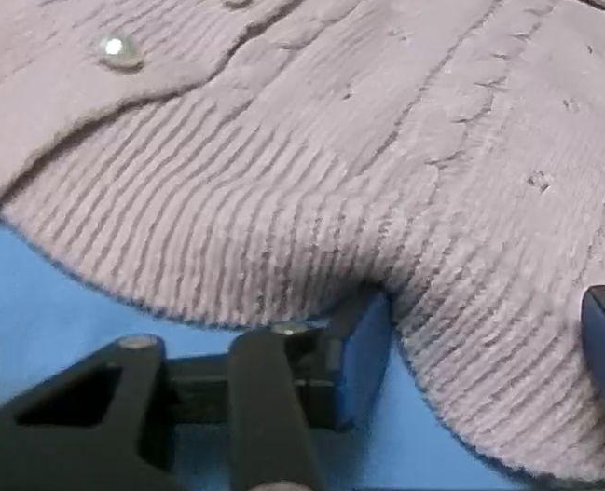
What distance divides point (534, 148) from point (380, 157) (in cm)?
5.2

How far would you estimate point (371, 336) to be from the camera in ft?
0.402

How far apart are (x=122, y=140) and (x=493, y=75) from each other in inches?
5.06

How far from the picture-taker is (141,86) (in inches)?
7.48

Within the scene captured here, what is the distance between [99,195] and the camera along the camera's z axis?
0.164 metres

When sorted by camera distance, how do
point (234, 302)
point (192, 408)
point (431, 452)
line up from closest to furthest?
point (192, 408)
point (431, 452)
point (234, 302)

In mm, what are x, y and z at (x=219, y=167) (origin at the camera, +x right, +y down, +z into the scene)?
(-22, -19, 177)

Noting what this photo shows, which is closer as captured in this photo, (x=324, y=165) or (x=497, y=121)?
(x=324, y=165)

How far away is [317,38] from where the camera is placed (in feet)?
0.743

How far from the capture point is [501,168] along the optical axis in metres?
0.195

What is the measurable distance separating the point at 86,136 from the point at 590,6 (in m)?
0.234

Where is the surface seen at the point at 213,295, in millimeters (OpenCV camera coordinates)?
(-20, 11, 152)

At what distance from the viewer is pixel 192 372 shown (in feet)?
0.319

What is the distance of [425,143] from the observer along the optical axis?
0.198m

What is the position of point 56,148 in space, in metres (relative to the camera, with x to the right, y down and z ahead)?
(-0.065, -0.022, 0.171)

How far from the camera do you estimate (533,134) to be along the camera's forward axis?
20.8 cm

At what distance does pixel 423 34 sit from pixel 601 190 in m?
0.090

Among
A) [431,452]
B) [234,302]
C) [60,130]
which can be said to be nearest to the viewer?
[431,452]

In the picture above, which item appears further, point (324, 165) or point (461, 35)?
point (461, 35)

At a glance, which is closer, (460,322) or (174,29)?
(460,322)

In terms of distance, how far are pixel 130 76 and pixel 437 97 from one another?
96mm

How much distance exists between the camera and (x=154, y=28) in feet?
0.691

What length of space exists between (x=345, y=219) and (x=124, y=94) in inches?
3.12
